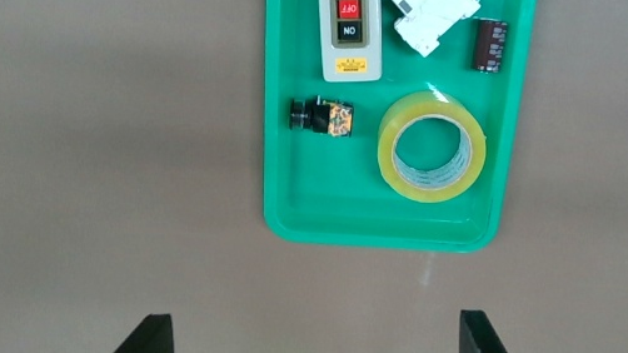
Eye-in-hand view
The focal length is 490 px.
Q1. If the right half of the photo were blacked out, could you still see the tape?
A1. no

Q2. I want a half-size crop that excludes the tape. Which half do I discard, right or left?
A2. right

